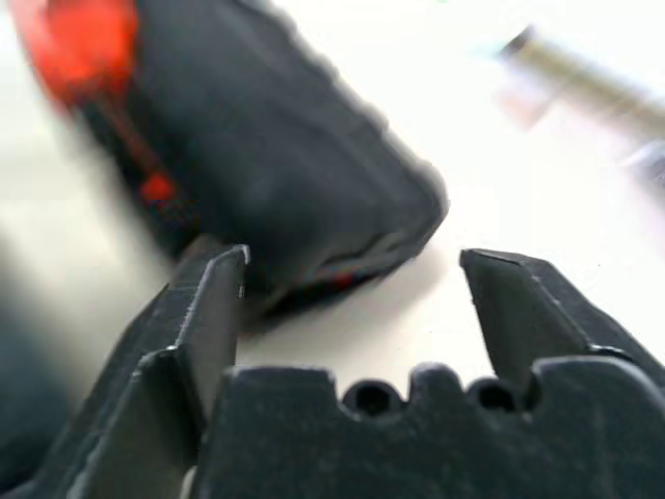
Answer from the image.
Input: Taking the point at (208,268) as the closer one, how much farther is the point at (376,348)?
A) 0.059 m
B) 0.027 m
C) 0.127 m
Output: C
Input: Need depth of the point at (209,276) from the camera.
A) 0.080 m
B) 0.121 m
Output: A
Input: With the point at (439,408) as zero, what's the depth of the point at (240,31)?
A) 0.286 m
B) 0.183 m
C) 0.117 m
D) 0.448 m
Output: C
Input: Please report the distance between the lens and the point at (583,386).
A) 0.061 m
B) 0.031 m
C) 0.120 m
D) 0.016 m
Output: A
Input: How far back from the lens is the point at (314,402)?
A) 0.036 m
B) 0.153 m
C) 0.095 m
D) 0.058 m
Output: D
